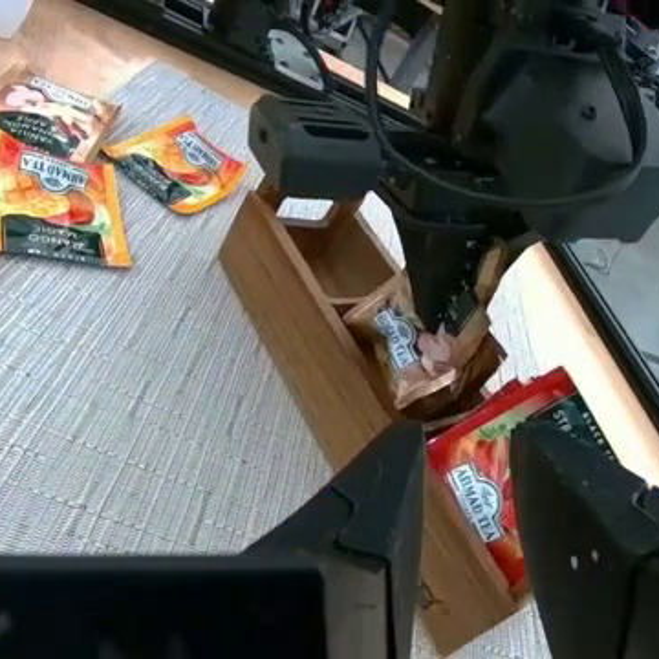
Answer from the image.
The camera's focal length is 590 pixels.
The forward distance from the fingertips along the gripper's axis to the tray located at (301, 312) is 7.2 inches.
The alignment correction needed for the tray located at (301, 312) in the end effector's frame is 2.6 inches left and 1.5 inches down.
